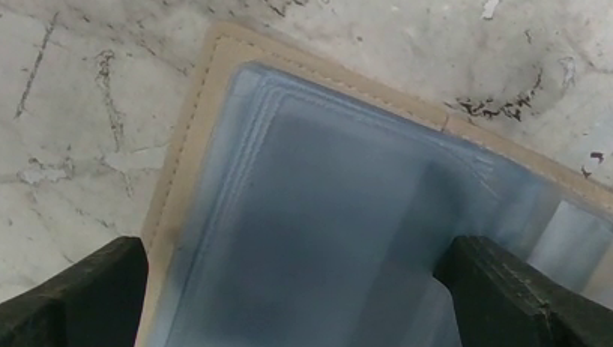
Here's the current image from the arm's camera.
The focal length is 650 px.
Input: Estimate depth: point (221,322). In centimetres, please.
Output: It's roughly 17.3 centimetres from the lens.
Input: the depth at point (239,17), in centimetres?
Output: I'd say 15.4 centimetres.
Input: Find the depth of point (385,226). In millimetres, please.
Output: Somewhere near 154 millimetres.
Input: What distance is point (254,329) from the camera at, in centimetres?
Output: 17.1 centimetres from the camera.
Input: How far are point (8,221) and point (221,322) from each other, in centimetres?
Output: Close to 7.0 centimetres.
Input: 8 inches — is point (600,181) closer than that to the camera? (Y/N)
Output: Y
